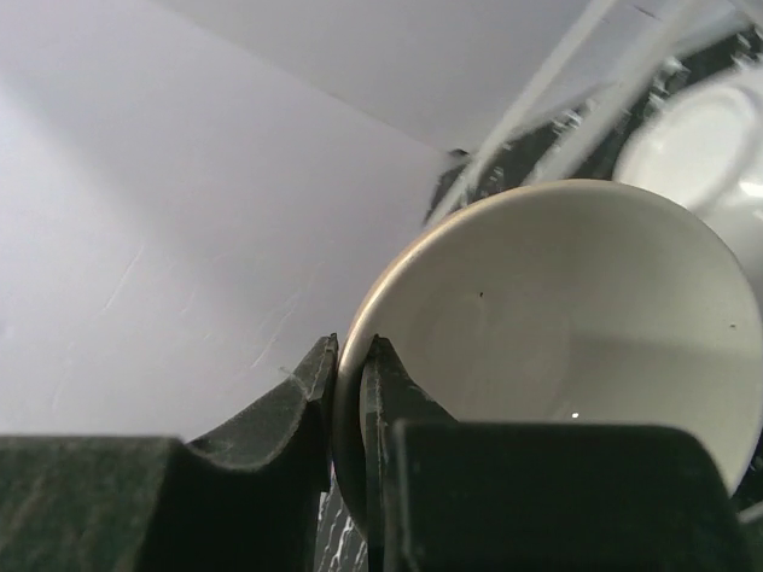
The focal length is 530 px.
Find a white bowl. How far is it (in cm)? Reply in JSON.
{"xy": [564, 309], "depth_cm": 16.2}
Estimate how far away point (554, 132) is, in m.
0.500
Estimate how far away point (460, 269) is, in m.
0.149
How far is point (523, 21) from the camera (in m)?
0.454
